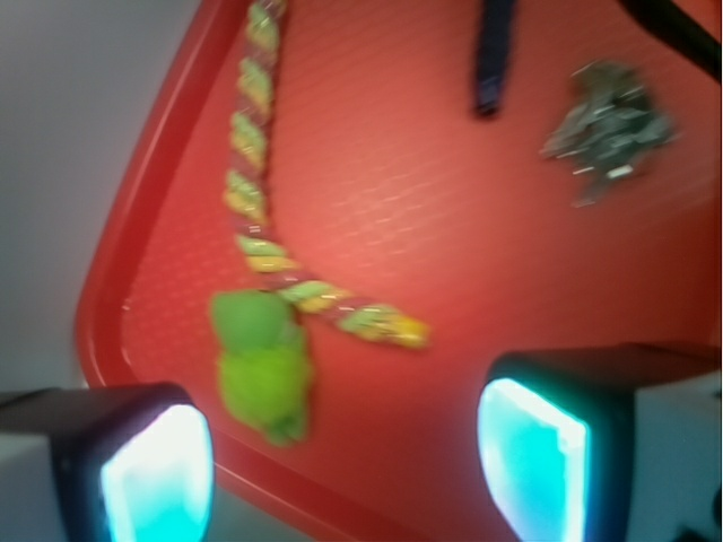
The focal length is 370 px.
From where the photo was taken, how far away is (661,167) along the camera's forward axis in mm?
157

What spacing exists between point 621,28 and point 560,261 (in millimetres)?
120

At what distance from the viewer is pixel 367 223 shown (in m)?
0.177

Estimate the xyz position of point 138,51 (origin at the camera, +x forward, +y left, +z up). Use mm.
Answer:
(167, 98, 107)

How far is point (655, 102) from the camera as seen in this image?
6.23 inches

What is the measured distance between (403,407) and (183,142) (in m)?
0.173

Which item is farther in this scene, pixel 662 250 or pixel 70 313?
pixel 70 313

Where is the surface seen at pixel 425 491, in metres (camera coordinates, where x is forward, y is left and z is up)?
(0.168, -0.038, -0.099)

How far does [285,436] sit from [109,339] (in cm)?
10.5

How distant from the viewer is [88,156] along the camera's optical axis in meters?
0.165

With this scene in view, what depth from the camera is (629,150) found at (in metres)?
0.159

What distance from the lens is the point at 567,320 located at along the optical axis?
161 millimetres

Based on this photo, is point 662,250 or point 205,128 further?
point 205,128

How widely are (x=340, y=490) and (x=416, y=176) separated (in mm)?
153

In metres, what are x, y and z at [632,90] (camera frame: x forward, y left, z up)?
(0.159, -0.134, 0.086)

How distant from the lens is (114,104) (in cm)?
16.7

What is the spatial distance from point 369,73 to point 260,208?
86 mm

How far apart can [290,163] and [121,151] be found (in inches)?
3.33

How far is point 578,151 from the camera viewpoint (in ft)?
0.535

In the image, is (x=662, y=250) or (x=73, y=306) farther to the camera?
(x=73, y=306)

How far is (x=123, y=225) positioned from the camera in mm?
184
